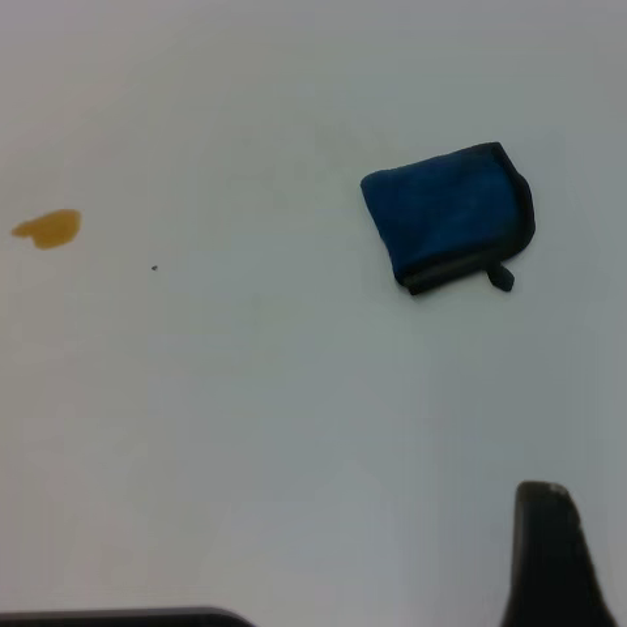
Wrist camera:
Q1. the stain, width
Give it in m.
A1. 0.042 meters

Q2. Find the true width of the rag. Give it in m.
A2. 0.114 meters

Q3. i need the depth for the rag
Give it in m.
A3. 0.570 meters

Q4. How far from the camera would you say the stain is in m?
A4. 0.605 meters

